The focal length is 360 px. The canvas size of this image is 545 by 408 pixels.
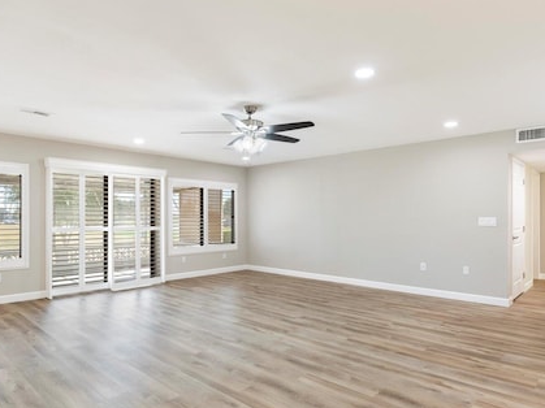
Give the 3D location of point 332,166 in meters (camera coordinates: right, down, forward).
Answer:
(1.18, -0.73, 7.31)

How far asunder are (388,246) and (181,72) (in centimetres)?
476

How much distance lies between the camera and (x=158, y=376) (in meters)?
2.82

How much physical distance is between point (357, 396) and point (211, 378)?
1.14m

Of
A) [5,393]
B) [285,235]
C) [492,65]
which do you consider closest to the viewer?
[5,393]

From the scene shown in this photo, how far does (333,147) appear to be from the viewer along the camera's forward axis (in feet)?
21.7

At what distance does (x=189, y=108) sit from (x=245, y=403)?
3165mm

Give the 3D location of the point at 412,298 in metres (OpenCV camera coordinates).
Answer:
(2.22, 1.52, 5.74)

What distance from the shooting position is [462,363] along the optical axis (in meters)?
3.22

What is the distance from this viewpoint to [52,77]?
3241 millimetres

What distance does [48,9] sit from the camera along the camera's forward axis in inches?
86.8

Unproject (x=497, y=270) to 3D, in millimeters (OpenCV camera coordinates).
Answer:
(3282, 998, 5373)

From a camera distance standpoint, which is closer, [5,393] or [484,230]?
[5,393]

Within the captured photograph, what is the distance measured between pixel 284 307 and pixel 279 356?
6.06 ft

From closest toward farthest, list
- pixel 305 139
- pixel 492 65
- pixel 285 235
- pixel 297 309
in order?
pixel 492 65 < pixel 297 309 < pixel 305 139 < pixel 285 235

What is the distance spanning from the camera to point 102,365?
3.00 meters

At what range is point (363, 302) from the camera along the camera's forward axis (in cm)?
546

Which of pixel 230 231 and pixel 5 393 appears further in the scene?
pixel 230 231

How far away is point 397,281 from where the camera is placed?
6.33m

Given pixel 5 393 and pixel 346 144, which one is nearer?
pixel 5 393

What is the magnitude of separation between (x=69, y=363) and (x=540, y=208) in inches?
344

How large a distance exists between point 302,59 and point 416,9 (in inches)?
36.4

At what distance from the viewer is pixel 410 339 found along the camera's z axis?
3803mm
